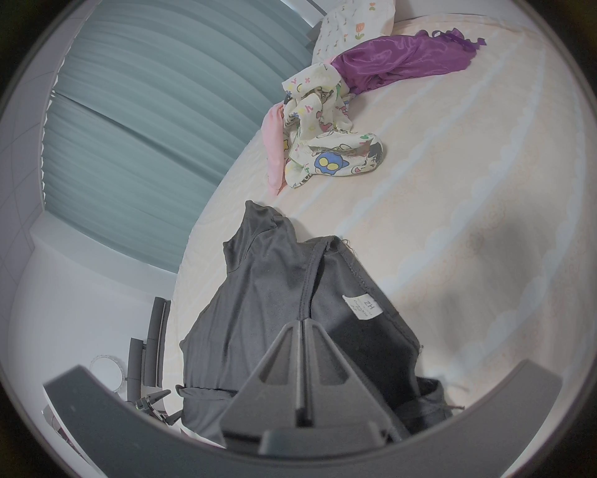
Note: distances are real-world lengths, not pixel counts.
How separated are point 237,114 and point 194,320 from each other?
143.5cm

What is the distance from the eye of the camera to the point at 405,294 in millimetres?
103

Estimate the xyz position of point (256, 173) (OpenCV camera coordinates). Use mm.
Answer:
(-129, -206, 473)

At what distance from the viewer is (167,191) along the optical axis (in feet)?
4.325

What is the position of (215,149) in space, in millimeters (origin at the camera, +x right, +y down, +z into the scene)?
(-734, -788, 1211)

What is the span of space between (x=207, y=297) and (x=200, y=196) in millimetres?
1466

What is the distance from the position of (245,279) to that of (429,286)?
0.784 ft

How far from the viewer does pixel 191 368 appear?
30.3cm

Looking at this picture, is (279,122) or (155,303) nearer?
(279,122)

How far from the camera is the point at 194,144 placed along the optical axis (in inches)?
44.14

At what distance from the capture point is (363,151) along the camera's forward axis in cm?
16.8

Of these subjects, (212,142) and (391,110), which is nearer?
(391,110)

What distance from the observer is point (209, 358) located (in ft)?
0.836

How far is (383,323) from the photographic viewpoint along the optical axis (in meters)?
0.100

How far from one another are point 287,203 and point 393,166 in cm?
16.9

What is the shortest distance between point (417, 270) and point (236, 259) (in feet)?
0.994

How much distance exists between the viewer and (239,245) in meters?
0.333

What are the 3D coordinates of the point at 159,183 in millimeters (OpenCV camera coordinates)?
(-1368, -550, 1236)

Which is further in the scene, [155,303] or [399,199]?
[155,303]

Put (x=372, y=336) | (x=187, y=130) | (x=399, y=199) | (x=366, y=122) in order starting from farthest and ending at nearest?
(x=187, y=130) → (x=366, y=122) → (x=399, y=199) → (x=372, y=336)

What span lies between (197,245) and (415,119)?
3.091 feet

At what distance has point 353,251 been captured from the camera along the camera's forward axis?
0.149 meters

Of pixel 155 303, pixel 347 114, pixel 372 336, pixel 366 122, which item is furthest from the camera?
pixel 155 303
